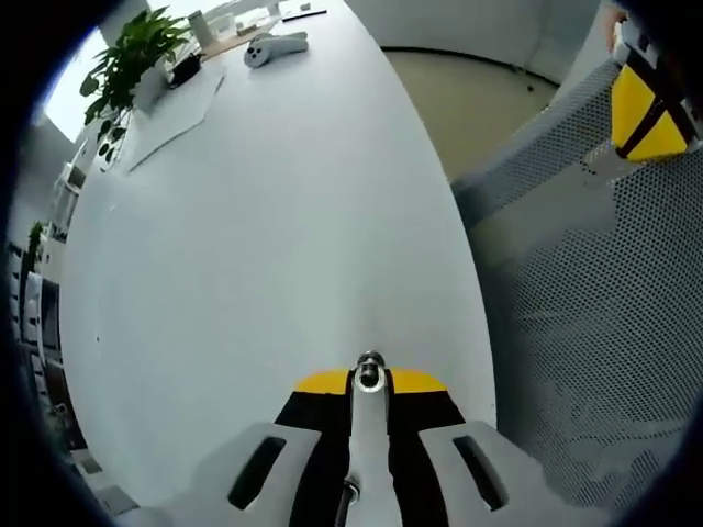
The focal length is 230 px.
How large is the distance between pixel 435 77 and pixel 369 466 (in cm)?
192.3

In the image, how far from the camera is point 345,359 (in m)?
0.174

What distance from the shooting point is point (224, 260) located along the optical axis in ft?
0.650

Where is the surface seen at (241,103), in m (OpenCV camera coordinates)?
(-0.196, -0.258, 0.262)

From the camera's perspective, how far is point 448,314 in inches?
7.05

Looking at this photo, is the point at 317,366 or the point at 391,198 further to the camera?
the point at 391,198

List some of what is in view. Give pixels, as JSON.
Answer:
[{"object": "silver metal stud", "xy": [369, 370]}]

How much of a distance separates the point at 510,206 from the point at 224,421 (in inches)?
13.74

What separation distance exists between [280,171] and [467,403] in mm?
286

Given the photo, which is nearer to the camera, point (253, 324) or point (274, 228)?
point (253, 324)

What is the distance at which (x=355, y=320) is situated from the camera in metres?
0.181

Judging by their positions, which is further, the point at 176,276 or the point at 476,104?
the point at 476,104

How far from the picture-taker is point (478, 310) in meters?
0.178

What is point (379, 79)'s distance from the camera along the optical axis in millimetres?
255

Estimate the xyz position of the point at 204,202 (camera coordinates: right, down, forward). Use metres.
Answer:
(-0.186, -0.074, 0.217)

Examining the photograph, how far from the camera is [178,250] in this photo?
0.670ft

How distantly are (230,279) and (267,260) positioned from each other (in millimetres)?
44

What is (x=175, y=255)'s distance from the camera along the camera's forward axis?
0.203 metres
